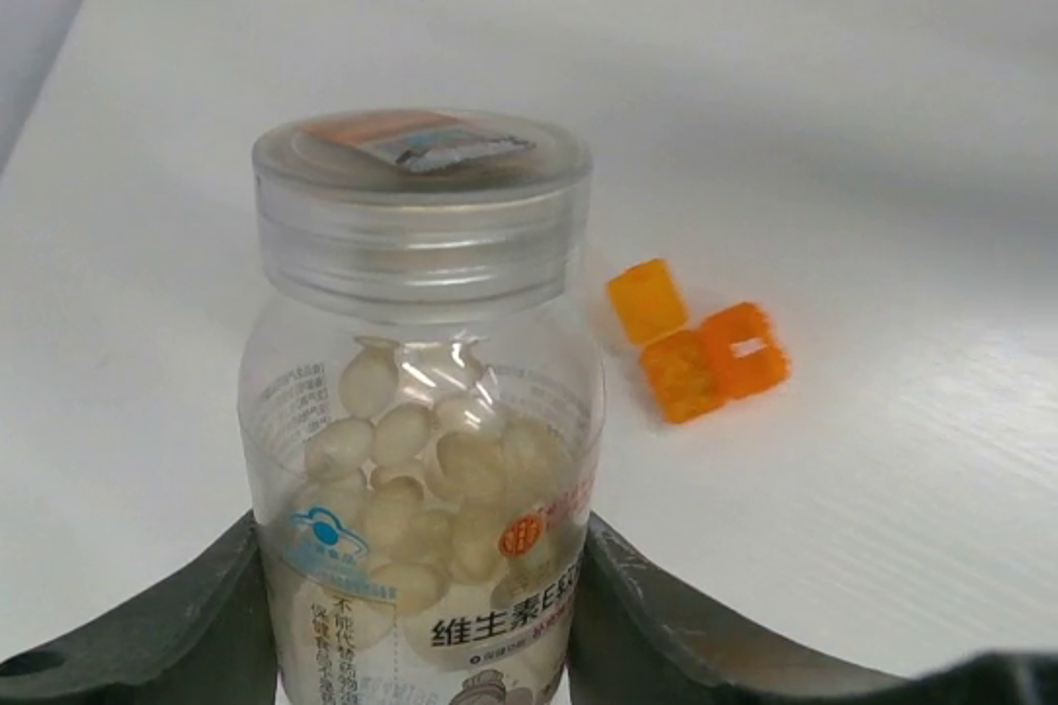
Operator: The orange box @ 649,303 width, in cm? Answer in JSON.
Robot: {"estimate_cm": 3}
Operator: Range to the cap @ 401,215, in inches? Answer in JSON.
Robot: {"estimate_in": 3}
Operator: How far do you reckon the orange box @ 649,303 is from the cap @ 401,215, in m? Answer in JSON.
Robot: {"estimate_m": 0.28}
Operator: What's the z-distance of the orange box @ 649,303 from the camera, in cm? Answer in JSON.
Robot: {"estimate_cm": 34}
